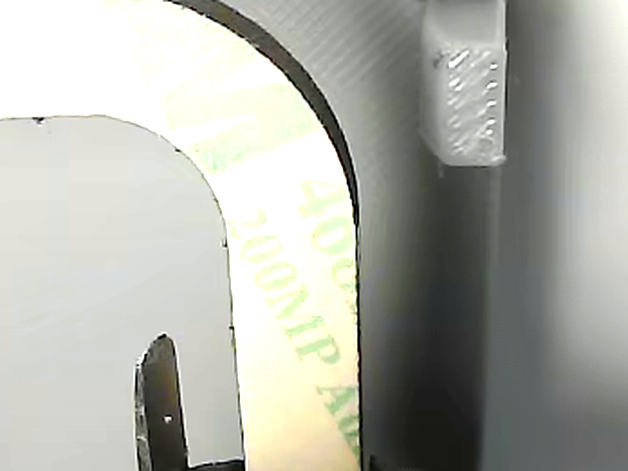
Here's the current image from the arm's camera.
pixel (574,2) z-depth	18.5 cm
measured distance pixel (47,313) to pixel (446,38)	7.3 cm
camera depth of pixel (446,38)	11.9 cm
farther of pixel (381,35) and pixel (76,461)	pixel (76,461)
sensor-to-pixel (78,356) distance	16.7 cm
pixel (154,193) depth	15.5 cm
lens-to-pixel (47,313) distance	16.5 cm
